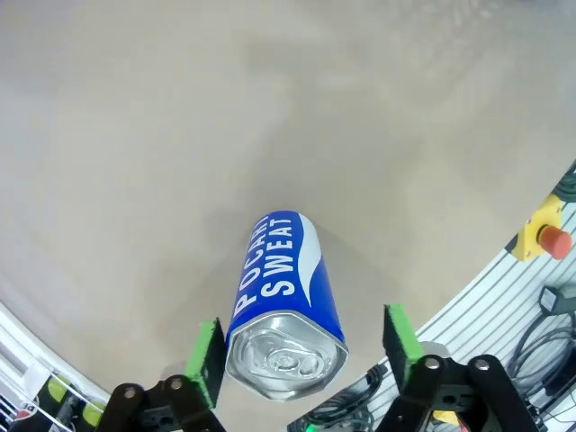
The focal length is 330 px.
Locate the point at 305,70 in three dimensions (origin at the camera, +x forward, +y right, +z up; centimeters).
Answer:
(20.8, 1.2, 10.3)

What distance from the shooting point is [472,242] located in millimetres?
256

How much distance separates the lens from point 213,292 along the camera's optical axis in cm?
26.5

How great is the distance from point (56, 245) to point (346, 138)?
0.27m

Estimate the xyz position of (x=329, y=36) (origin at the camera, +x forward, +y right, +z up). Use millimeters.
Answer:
(200, 28, 127)

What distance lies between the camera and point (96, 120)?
21.3cm

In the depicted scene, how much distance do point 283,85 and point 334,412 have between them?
0.51 meters

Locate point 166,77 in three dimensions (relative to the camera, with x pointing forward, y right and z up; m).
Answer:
(0.206, -0.086, 0.102)

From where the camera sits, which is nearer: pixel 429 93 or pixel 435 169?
pixel 429 93

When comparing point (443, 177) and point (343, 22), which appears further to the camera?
point (443, 177)

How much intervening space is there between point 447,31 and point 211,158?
203mm

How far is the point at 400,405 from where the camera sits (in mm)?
80

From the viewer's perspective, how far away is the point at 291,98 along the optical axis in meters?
0.21

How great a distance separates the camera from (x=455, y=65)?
206mm

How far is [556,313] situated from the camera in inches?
16.27

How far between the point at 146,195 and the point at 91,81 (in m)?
0.10

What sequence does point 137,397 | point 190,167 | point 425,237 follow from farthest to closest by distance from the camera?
point 425,237, point 190,167, point 137,397

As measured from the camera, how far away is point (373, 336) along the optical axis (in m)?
0.28

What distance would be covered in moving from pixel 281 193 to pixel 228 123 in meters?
0.06

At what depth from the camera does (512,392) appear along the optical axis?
7.1 centimetres

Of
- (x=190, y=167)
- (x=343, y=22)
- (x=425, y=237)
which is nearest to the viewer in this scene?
(x=343, y=22)

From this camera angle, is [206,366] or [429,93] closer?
[206,366]

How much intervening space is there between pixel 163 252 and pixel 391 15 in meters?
0.25
